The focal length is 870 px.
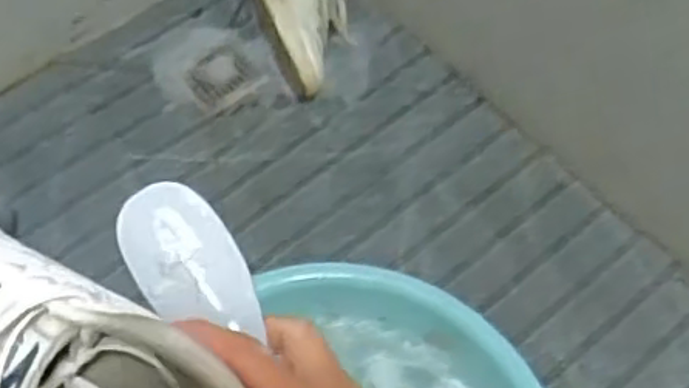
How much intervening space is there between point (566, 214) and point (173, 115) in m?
0.474

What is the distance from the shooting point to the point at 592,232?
3.274 feet

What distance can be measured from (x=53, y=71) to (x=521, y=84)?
1.871 ft

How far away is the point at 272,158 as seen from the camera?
1.035 meters

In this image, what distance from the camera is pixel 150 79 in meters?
1.067

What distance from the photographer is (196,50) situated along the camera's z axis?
3.584 ft

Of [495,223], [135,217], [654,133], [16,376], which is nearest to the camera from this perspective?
[16,376]

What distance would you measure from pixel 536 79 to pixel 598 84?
8.3 centimetres

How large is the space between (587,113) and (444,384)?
0.349m

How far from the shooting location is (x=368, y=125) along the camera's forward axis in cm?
105.1

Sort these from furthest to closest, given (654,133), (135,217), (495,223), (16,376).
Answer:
(495,223)
(654,133)
(135,217)
(16,376)

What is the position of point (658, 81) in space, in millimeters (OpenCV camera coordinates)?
(304, -110, 881)

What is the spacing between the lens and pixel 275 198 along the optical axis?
3.301 feet

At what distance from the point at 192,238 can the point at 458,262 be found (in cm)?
61.2

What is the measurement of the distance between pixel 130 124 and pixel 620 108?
54.7 centimetres

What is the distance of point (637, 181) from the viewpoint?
3.166ft

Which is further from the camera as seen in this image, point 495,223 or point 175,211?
point 495,223

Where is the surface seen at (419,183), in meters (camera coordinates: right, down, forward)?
(0.086, -0.013, 1.030)

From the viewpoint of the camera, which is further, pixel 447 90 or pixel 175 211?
pixel 447 90

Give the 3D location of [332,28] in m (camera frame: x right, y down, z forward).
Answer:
(-0.015, -0.208, 1.100)

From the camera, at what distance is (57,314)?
0.309m

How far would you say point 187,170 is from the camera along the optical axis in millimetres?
1038
